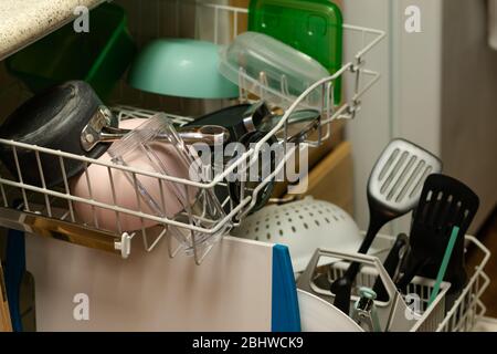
Depth of the white colander from the viewer? I need it in m. A rough figure will do. Return JSON.
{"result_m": 2.3}

Estimate the distance between the camera and the green plastic container @ (78, 54). I need it in m. A rough figure will do. Return JSON.
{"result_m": 2.3}

In this image, is the pink bowl @ (129, 189) over 5 m away from the camera? Return JSON.
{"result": false}

How far from the camera would you say the mint green bowl @ (181, 70) is? I need it in m. A rough figure will do. Return JSON.
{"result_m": 2.3}

Check if the spot at pixel (23, 18) is closer to camera than the black spatula @ (388, 199). Return JSON.
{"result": true}

Depth reading at the spot at pixel (487, 184)? I need it in m. A rough figure will do. Return JSON.
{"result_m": 3.1}

Can you see whether the spot at pixel (401, 40) or the spot at pixel (180, 191) is farther from the camera? Return JSON.
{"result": "spot at pixel (401, 40)"}

Compute the norm of the vector from the mint green bowl @ (181, 70) to the black spatula @ (388, 199). I need it in m. A rough figure will do. Return JSON.
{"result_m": 0.4}

